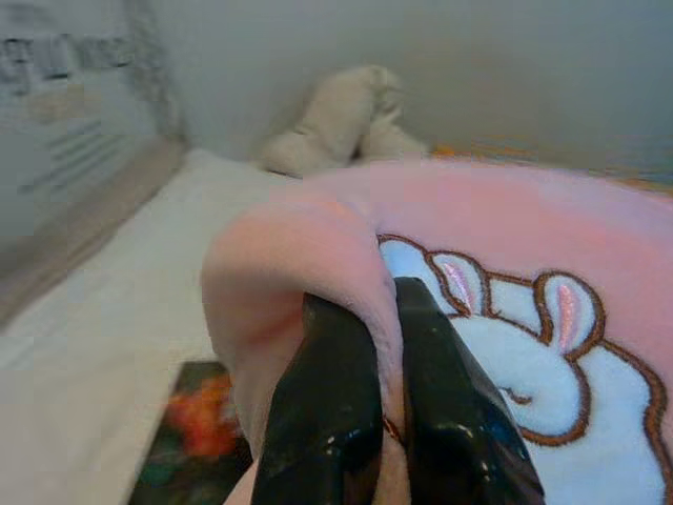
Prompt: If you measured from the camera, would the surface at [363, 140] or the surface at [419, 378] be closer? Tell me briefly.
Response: The surface at [419, 378], it seems.

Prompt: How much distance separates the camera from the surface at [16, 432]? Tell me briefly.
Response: Maybe 38.9 cm.

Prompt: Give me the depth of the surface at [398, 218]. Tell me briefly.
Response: I'd say 12.0 cm.

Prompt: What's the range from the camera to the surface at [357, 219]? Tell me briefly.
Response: 10.2 cm.

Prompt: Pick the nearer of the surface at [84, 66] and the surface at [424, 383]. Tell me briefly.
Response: The surface at [424, 383], it seems.

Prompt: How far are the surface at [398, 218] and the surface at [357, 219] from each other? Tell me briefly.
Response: The distance is about 2.2 cm.

